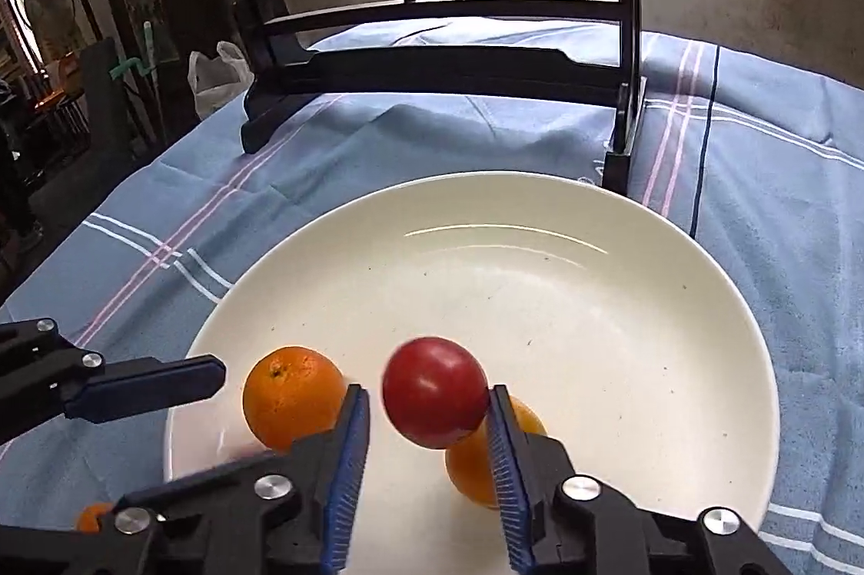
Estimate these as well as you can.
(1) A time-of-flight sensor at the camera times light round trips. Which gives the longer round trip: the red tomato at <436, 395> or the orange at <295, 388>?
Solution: the orange
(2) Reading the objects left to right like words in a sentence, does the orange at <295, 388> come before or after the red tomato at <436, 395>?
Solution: before
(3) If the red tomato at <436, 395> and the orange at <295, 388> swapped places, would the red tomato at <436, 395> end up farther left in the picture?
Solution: yes
